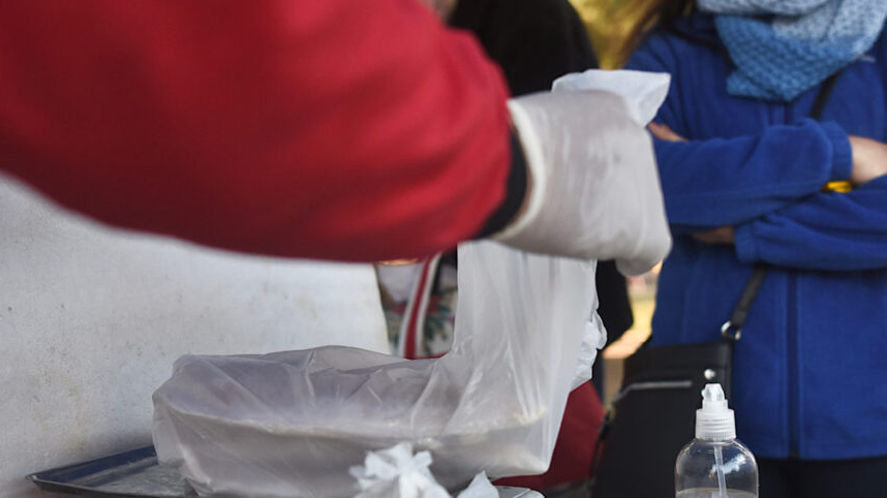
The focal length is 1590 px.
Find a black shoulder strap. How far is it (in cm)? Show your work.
Pixel: (760, 267)
Edges: (731, 338), (836, 71)
Size in pixels = √((836 - 731)² + (338 - 71)²) = 287 px
True size ≈ 31.9 cm
Depth = focal length × true size / size in pixels = 1590 × 31.9 / 287 = 176.7 cm
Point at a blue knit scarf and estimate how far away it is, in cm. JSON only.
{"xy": [797, 21], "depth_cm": 189.8}
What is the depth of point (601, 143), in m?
1.122
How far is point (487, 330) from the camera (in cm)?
128.0
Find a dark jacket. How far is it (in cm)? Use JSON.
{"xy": [522, 24], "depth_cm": 232.3}
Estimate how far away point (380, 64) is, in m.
0.996
